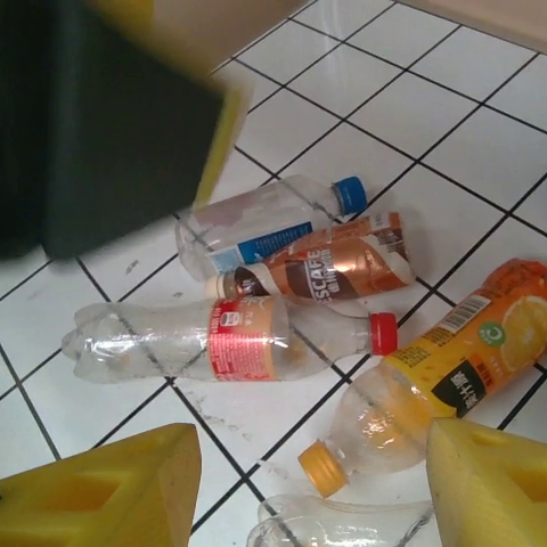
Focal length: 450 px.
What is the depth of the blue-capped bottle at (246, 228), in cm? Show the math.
True size ≈ 16.1 cm
Edges: (179, 251), (364, 188)
Size in the image = √((364 - 179)² + (251 - 188)²) = 195 px
Distance from the camera = focal length · true size / size in the image = 450 · 16.1 / 195 = 37.2 cm
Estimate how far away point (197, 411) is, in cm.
34.4
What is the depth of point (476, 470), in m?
0.068
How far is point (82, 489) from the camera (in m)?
0.071
